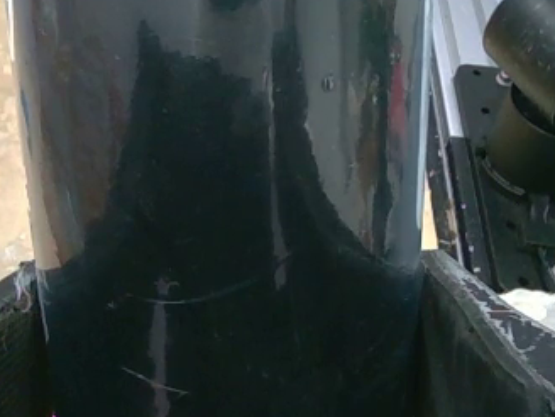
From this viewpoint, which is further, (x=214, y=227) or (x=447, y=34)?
(x=447, y=34)

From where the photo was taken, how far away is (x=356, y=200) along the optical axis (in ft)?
0.324

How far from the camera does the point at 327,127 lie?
0.303ft

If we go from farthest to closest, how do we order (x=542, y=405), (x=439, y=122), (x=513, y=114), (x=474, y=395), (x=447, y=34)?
(x=447, y=34), (x=439, y=122), (x=513, y=114), (x=474, y=395), (x=542, y=405)

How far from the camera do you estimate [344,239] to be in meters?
0.100

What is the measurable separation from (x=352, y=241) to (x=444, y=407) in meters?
0.033

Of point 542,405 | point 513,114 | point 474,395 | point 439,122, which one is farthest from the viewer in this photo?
point 439,122

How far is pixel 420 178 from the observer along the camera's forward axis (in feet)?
0.365

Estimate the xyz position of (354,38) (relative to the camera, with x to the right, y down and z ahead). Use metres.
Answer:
(0.010, -0.021, 0.090)

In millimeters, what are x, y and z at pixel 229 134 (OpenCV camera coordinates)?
(-6, -9, 90)

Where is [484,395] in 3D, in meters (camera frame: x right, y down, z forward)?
(0.028, 0.025, 0.101)

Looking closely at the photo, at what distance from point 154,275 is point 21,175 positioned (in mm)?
370

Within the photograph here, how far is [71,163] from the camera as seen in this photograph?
97mm

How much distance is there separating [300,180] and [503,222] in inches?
14.64

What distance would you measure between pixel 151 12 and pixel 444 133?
438 mm

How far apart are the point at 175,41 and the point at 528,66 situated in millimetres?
326

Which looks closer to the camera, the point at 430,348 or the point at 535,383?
the point at 535,383

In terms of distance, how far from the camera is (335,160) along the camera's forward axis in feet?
0.311

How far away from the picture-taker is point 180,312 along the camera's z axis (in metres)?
0.100

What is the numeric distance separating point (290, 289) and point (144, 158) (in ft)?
0.086

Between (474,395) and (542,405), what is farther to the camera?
(474,395)

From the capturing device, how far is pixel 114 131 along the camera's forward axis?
0.301 feet

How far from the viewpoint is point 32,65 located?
0.096 meters
